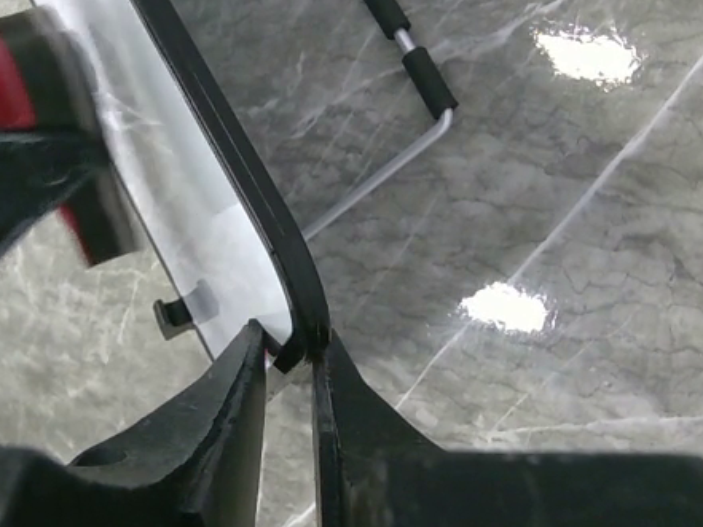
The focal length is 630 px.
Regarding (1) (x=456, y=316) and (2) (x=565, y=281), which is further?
(1) (x=456, y=316)

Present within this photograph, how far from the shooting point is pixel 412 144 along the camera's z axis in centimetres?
24.7

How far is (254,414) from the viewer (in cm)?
11.2

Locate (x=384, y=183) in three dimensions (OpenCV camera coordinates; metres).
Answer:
(0.013, -0.033, 0.258)

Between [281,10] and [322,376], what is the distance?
209mm

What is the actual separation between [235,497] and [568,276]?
0.167m

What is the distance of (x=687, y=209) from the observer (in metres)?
0.202

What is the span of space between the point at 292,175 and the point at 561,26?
0.411 feet

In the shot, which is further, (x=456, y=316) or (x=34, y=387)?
(x=34, y=387)

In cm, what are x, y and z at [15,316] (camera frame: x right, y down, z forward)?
(-24.0, 3.8, 43.1)

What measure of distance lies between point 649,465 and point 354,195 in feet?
0.748

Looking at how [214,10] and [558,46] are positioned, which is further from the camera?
[214,10]

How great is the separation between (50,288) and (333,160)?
0.241 metres

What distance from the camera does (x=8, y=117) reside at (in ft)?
0.507

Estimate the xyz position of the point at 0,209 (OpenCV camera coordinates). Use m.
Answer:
(-0.090, -0.014, 0.154)

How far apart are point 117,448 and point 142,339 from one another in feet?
0.977

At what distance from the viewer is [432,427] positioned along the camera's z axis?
0.863ft

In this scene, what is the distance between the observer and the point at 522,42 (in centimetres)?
22.1

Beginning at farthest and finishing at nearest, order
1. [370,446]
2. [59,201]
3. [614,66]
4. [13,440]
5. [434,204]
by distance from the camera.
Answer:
[13,440] → [434,204] → [614,66] → [59,201] → [370,446]

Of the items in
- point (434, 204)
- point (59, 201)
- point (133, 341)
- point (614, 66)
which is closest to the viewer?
point (59, 201)

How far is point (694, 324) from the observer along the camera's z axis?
8.11 inches

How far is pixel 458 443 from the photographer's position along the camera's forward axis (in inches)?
10.15

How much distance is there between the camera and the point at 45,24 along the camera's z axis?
0.156m
